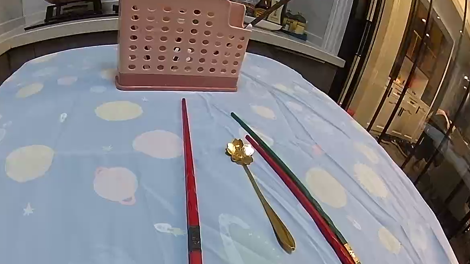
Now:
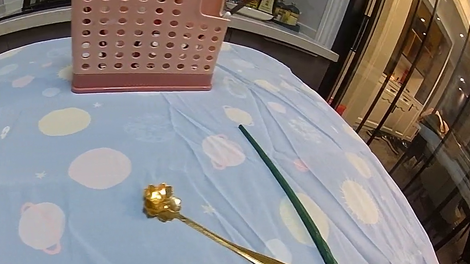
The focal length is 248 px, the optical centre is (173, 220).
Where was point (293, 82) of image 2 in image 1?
[305, 86]
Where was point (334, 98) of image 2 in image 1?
[343, 102]
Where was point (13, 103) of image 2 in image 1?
[64, 96]
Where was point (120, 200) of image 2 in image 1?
[181, 167]
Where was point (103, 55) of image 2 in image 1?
[147, 57]
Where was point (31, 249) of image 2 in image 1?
[108, 201]
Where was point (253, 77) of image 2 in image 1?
[270, 81]
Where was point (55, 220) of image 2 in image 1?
[128, 180]
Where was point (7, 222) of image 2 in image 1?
[81, 181]
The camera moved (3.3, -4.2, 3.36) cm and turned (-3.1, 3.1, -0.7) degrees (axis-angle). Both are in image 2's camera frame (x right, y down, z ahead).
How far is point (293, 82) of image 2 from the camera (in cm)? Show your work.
Same point in image 1: (305, 86)
Lens distortion: too large to triangulate
Estimated depth ≈ 41.0 cm
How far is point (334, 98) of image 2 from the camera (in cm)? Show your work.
Same point in image 1: (343, 102)
Lens distortion: too large to triangulate
Estimated depth ≈ 84.1 cm
